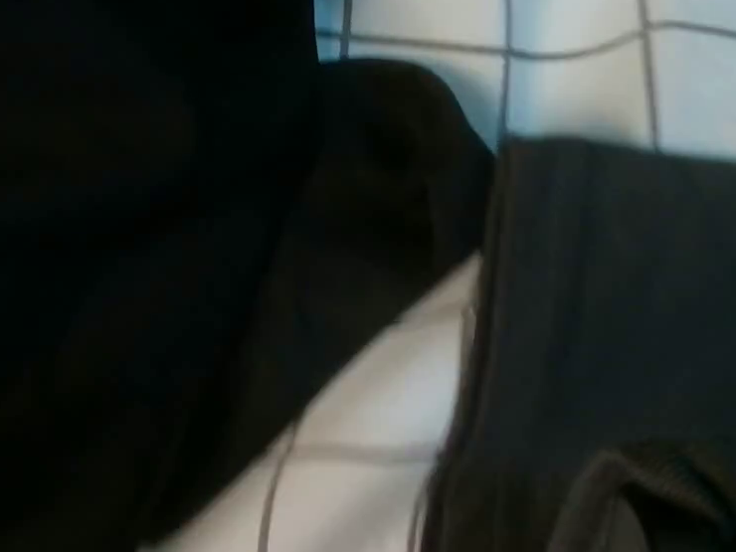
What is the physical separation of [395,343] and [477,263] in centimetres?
3.2

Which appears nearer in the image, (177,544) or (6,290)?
(6,290)

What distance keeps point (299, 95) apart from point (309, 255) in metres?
0.043

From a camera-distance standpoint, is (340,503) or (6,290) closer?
(6,290)

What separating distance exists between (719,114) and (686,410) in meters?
0.082

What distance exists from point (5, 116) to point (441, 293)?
11.7 centimetres

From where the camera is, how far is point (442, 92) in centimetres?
25.2

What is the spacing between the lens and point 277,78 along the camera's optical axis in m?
0.234

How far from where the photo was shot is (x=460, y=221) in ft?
0.813

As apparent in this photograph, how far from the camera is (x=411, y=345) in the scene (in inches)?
9.48

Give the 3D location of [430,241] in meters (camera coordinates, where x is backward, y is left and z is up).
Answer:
(-0.248, -0.017, 0.010)

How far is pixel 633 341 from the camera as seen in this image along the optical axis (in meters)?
0.248

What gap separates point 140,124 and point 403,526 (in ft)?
0.424

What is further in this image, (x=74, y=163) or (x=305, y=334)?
(x=305, y=334)

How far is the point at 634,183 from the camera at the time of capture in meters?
0.256

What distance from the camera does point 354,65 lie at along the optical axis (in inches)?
10.14

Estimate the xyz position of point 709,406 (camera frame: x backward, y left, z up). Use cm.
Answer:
(-24.6, -9.3, -3.6)

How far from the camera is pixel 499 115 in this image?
0.254 metres

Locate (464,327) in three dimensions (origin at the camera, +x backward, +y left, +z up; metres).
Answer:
(-0.241, -0.026, -0.014)

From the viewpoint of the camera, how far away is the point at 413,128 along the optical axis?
0.826ft

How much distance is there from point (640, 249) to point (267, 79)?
0.368 ft
